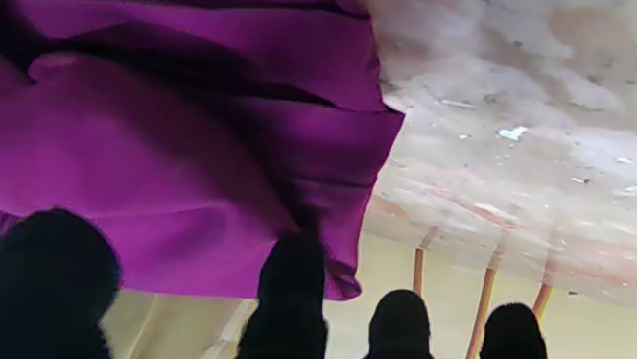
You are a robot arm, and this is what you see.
[request] I'm trying to tell which is farther from the camera, pixel (542, 196) or pixel (284, 129).
[reply] pixel (542, 196)
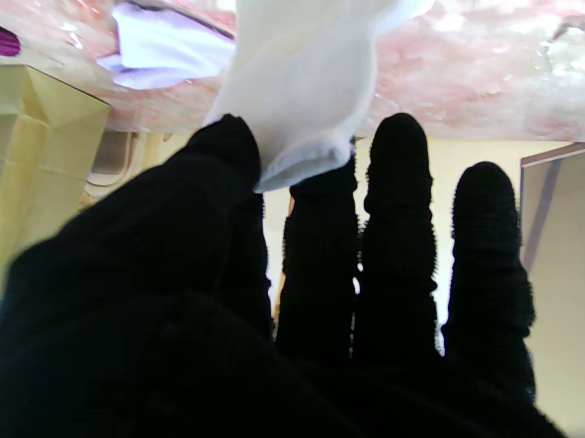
[request] I'm trying to tell which is farther from the camera, pixel (580, 245) or the lavender sock @ (167, 52).
[reply] pixel (580, 245)
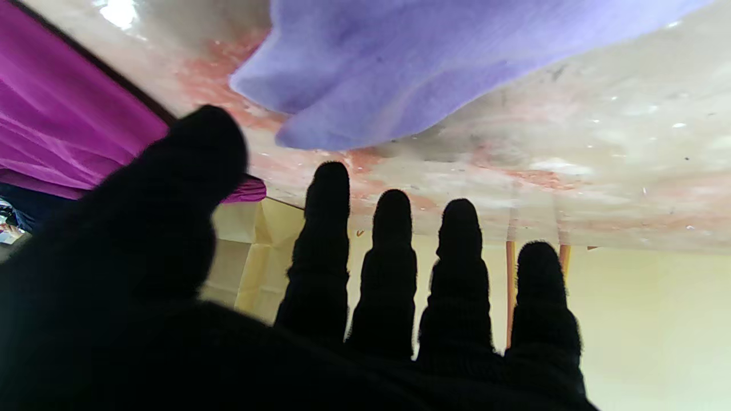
[request] I'm trying to tell which is farther from the camera, pixel (713, 58) or pixel (583, 91).
[reply] pixel (583, 91)
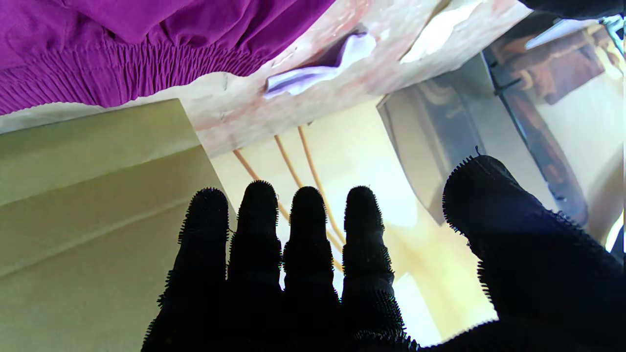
[request] I'm trying to tell which is farther from the camera, pixel (428, 151) or the gathered waistband @ (122, 73).
[reply] pixel (428, 151)
